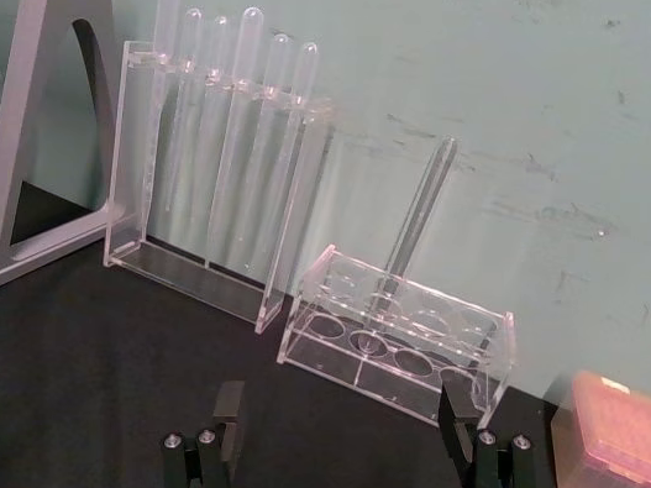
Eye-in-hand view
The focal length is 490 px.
Find the real distance, not the image one, between the surface at x=20, y=171 and the surface at x=575, y=56.
approx 39.2 cm
I need to know: is the surface at x=267, y=320 nearer the camera than the surface at x=575, y=56 is? Return a boolean.
False
Distance from camera: which is greater, the surface at x=505, y=109 or the surface at x=455, y=284?
Farther: the surface at x=455, y=284
How far away does the surface at x=20, y=171 sit from the point where this was shot?
It's roughly 34.2 cm from the lens.
Estimate the distance from the camera to the surface at x=361, y=22.
That's 36.1 cm.
From where this photo was taken, how far away is the surface at x=353, y=234?
About 42.0 cm.
